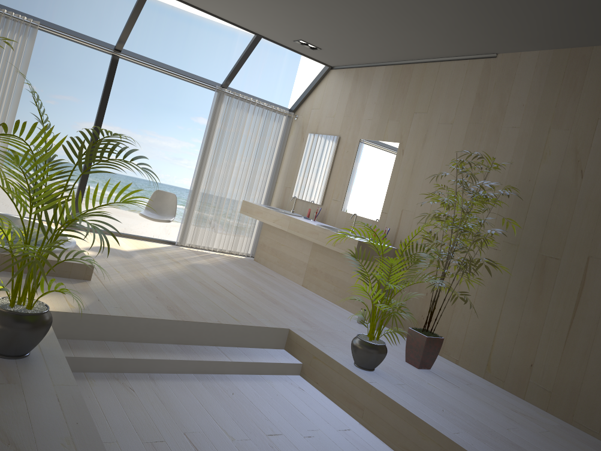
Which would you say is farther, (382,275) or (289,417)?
(382,275)

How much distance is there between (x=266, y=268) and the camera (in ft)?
22.6

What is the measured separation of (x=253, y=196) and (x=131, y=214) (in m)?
10.3

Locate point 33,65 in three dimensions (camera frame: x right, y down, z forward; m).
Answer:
(-7.39, -4.43, 14.43)

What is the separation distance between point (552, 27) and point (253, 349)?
3313 mm

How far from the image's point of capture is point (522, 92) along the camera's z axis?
4.48 metres

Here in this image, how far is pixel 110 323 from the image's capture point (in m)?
3.50

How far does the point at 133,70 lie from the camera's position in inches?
618

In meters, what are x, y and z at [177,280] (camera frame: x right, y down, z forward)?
(-1.15, 0.50, 4.97)

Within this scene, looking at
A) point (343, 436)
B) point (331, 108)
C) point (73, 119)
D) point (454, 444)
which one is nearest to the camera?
point (454, 444)

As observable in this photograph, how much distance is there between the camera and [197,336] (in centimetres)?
387

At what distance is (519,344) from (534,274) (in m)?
0.55

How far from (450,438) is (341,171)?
3.78 m

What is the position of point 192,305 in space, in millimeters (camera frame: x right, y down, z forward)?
(-856, 630, 4256)

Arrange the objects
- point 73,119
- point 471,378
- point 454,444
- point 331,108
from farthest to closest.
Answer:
point 73,119, point 331,108, point 471,378, point 454,444

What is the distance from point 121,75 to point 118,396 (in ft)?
47.1

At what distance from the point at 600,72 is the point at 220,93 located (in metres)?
4.24

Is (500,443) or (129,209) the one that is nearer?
(500,443)

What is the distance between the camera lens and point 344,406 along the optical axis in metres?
3.66

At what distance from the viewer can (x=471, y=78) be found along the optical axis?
4.94 m

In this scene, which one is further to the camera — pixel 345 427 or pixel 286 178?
pixel 286 178

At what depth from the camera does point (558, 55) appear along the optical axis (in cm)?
426

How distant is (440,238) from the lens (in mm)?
4943
